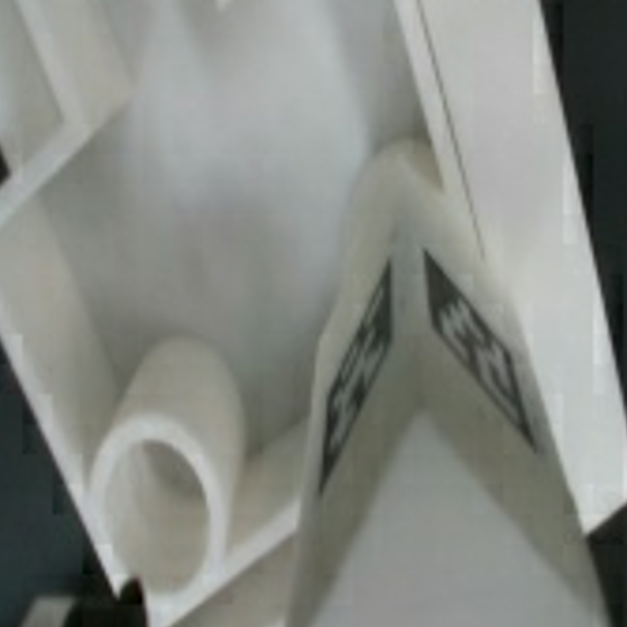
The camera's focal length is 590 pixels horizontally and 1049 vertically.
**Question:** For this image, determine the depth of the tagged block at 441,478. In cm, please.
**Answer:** Approx. 7cm

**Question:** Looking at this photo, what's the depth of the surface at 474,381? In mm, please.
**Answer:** Approx. 86mm

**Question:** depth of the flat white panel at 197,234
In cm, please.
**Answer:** Approx. 16cm

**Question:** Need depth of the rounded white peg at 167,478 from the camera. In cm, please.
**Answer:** Approx. 18cm

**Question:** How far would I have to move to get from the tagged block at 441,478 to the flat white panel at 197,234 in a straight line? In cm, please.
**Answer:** Approx. 11cm

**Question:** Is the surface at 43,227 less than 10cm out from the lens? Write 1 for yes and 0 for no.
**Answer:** 0

